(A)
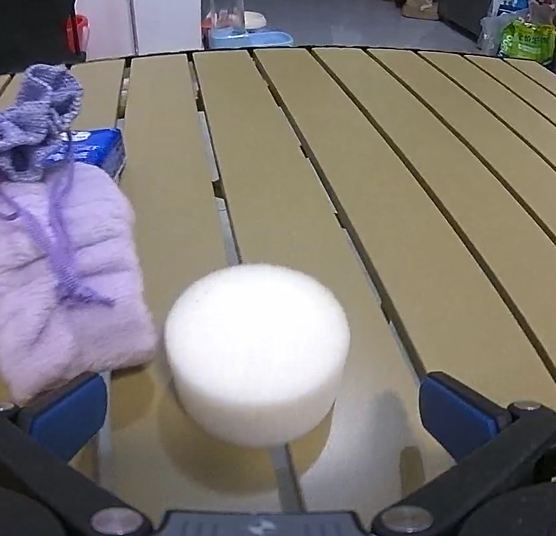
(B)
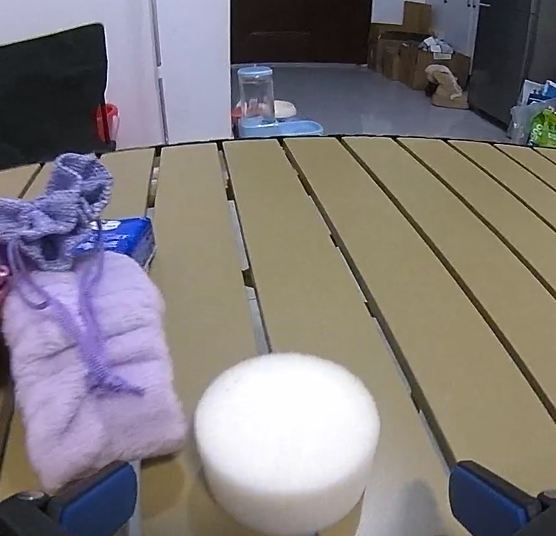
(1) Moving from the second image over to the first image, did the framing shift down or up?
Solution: down
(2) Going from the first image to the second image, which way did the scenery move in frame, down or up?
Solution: down
